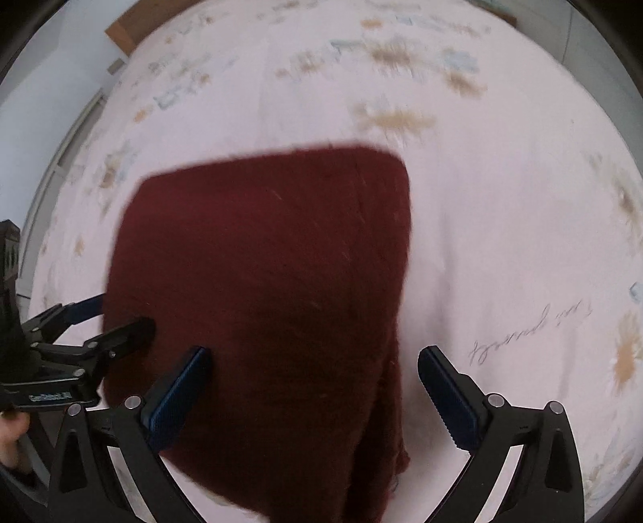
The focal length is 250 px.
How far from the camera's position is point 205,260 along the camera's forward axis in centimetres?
13.5

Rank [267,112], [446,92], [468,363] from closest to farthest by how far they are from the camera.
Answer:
1. [468,363]
2. [446,92]
3. [267,112]

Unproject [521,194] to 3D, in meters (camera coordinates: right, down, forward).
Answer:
(0.172, -0.067, 0.148)

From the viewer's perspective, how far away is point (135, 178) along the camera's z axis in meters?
0.295

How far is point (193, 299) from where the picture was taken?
13.0 centimetres

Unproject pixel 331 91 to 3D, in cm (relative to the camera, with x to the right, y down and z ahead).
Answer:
(1.6, -21.0, 22.9)

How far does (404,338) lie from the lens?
15.2cm

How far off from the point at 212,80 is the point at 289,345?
0.487 metres

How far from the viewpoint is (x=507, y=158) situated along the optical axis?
0.518 feet

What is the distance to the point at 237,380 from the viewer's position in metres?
0.113

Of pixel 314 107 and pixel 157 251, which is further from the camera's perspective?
pixel 314 107

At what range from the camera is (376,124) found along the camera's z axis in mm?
199

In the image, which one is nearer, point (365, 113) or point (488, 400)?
point (488, 400)

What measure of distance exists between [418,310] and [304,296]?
0.271 ft

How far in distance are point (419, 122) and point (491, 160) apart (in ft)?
0.250

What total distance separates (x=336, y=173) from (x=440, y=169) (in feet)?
0.344

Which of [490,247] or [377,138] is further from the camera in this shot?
[377,138]

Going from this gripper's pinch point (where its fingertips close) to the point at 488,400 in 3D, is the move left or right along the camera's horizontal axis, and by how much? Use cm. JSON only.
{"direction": "right", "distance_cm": 5.7}

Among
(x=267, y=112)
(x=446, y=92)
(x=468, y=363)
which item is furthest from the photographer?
(x=267, y=112)

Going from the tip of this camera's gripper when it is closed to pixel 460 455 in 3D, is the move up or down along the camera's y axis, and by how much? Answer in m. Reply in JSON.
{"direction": "down", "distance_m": 0.091}

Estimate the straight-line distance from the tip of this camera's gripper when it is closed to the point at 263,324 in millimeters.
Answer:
32

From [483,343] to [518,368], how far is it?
3.8cm

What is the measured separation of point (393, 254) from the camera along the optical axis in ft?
0.372

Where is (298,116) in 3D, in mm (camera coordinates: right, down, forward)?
(-20, -170, 228)

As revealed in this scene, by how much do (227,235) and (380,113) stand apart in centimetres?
19.0

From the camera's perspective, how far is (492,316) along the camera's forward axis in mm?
138

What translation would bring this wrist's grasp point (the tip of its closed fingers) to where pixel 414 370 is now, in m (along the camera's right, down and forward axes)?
(0.063, 0.026, 0.016)
